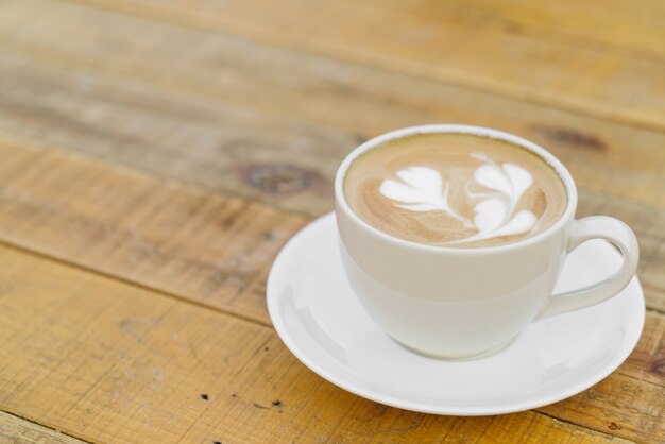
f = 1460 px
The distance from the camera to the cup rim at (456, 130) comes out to sixty-two centimetres.
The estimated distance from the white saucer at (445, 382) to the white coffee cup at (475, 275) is five centimetres.
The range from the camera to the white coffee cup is fifty-five centimetres.
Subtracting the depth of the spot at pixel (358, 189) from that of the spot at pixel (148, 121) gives eighteen centimetres.
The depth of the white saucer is fifty-seven centimetres.
